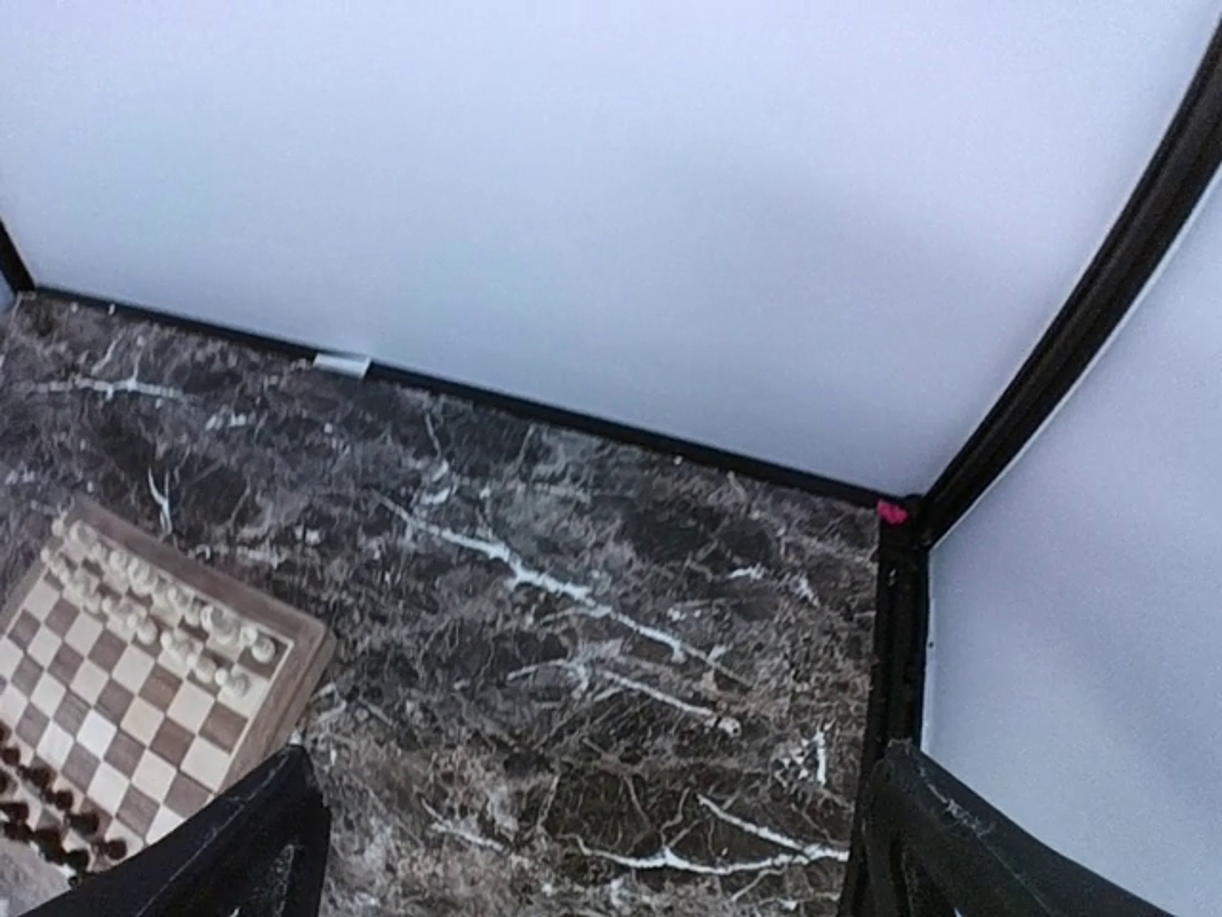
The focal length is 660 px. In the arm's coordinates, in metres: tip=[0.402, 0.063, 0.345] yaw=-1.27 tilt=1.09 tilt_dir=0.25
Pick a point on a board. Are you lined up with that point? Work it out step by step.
Board: at (296, 669)
Spot straight below the gripper: (550, 861)
Offset right in the picture: about -0.177 m
Offset up in the picture: about 0.112 m
Picture right, in the arm's axes = (cos(yaw), sin(yaw)) = (cos(-1.27), sin(-1.27)) = (0.296, -0.955)
Picture up, in the arm's axes = (-sin(yaw), cos(yaw)) = (0.955, 0.296)
Move = offset right * picture right + offset up * picture up = -0.177 * (0.296, -0.955) + 0.112 * (0.955, 0.296) = (0.055, 0.202) m
Goal = tip + move = (0.402, 0.063) + (0.055, 0.202) = (0.457, 0.265) m
Distance to move = sqrt(0.055^2 + 0.202^2) = 0.209 m
Lined up (within 0.02 m)? 0.209 >= 0.02, so no
